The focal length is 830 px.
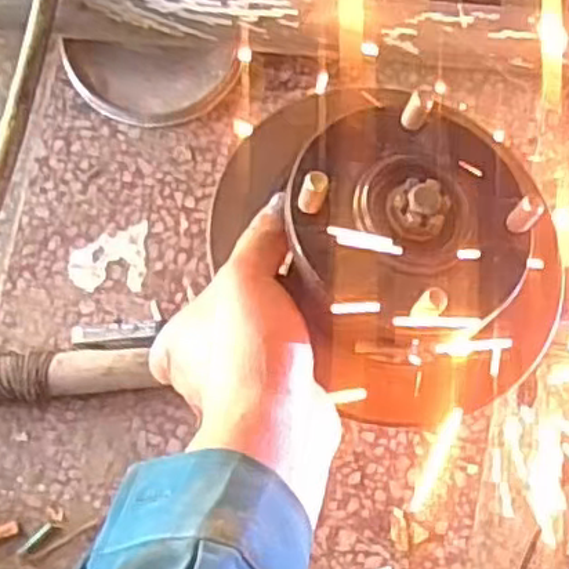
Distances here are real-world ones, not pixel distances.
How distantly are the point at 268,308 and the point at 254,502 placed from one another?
0.335 feet

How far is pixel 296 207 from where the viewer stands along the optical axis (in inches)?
16.80

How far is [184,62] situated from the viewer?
0.71 m

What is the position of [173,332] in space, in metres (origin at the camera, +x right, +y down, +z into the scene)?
(-0.058, 0.026, 0.452)

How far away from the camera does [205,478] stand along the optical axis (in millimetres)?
336

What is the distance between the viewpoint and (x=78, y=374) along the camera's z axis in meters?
0.63

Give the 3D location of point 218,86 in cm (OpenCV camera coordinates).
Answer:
(-5.1, -16.2, 70.8)

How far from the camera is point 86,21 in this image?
681 mm

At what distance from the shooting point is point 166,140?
707mm

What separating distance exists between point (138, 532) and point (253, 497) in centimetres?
4.6

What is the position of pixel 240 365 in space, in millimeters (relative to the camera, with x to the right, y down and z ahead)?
(-19, 38, 385)

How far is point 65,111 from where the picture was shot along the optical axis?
72.5 cm

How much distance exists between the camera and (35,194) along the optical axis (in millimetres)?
710

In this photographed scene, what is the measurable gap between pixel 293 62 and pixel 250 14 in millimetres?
65

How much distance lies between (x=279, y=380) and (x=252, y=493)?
0.07 meters

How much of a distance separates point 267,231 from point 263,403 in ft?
0.33

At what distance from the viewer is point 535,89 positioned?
26.85 inches

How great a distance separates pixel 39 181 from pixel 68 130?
0.160 feet
